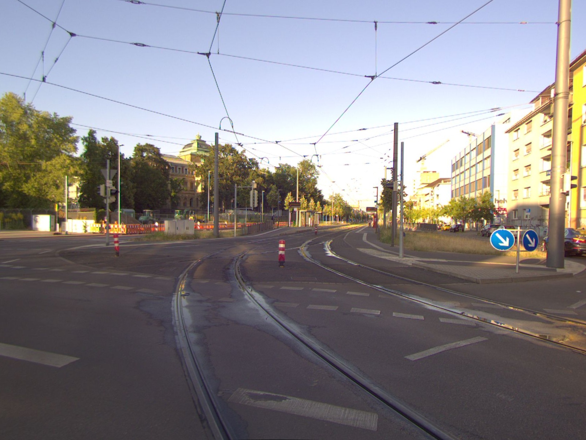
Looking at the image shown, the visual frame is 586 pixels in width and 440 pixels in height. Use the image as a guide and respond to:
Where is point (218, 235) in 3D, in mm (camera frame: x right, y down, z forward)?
(-5464, 1094, 26142)

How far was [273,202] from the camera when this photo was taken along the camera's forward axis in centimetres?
4781

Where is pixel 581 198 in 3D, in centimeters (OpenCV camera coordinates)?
(2435, -174, 3157)

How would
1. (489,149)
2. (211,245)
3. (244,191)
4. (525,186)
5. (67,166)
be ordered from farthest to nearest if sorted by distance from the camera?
1. (489,149)
2. (67,166)
3. (525,186)
4. (244,191)
5. (211,245)

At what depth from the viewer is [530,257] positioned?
50.3ft

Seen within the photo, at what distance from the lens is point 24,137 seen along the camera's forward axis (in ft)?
195

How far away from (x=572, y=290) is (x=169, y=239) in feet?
61.6

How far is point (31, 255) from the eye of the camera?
12310mm

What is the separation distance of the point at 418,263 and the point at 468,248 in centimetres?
953

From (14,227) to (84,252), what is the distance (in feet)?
108

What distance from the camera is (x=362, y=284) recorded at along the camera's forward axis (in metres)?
8.18

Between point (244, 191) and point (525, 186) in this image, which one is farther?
point (525, 186)

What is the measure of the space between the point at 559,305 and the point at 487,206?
54.3 metres

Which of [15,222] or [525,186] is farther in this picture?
[525,186]

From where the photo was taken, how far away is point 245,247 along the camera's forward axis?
17.7 m

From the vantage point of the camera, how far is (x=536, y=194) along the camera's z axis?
4579 centimetres

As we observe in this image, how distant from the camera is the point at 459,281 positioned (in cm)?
895

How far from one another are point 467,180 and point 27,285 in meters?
84.2

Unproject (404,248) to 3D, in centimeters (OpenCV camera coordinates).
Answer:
(556, 135, 1824)

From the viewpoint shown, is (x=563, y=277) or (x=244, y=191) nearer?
(x=563, y=277)

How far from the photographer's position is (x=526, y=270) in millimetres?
10207

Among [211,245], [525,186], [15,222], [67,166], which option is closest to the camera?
[211,245]

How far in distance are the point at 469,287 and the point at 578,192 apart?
31.2 metres
